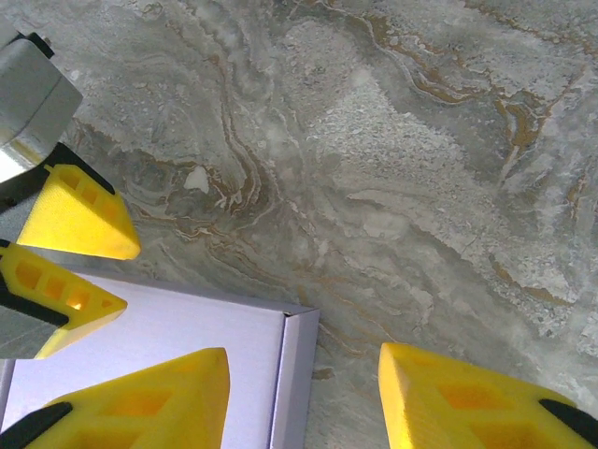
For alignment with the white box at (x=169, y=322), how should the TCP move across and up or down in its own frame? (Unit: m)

left by 0.072 metres, down by 0.060 metres

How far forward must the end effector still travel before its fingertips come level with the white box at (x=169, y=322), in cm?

8.7 centimetres

